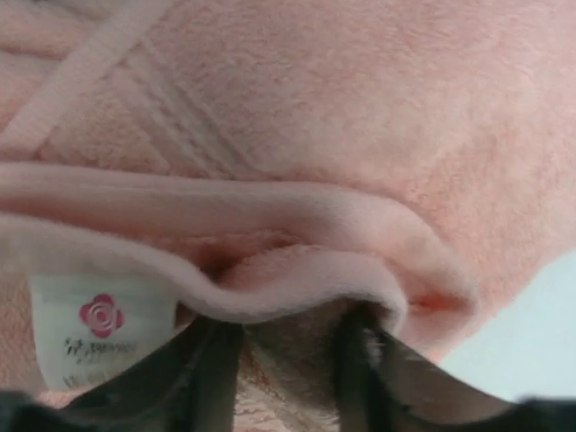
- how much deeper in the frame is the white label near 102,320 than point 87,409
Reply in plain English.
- Roughly 4.8cm farther from the camera.
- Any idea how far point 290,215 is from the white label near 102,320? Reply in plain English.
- They're about 5.0cm apart.
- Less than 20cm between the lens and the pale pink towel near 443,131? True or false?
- true
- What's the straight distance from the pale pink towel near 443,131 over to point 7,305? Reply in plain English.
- roughly 10.8cm
